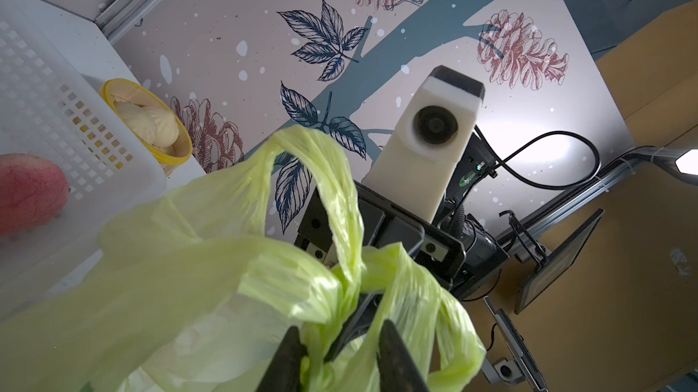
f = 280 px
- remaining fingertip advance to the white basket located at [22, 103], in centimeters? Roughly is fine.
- ~25 cm
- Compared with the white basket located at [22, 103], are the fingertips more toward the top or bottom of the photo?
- Bottom
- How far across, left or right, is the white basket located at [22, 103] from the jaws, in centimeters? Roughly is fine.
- Left 35 cm
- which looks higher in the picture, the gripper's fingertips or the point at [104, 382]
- The gripper's fingertips
